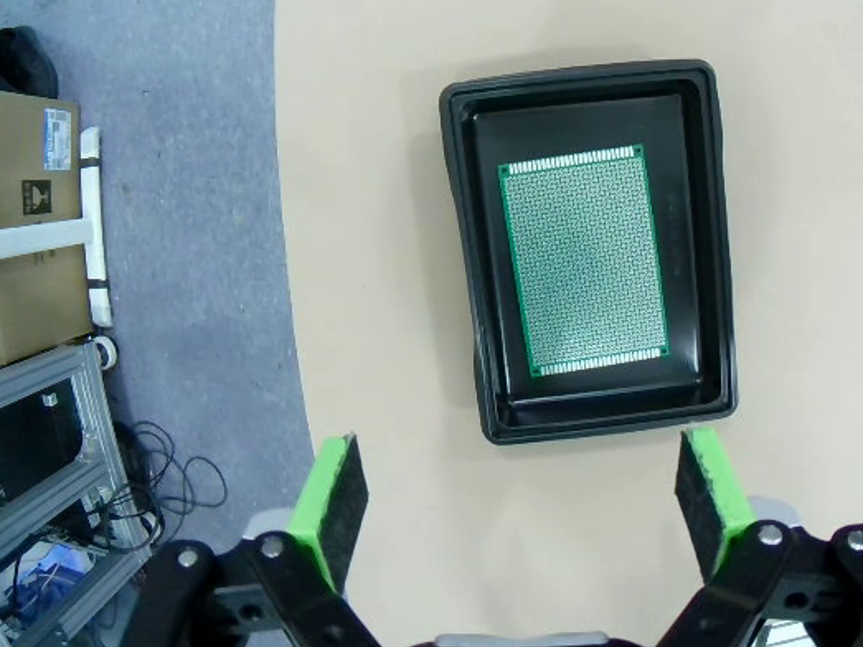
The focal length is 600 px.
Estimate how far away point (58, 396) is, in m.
1.030
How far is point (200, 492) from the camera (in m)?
1.289
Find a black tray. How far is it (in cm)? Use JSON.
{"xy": [657, 104], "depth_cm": 30.8}
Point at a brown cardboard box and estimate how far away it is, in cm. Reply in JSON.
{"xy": [42, 311], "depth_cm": 101.2}
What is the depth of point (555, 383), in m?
0.333
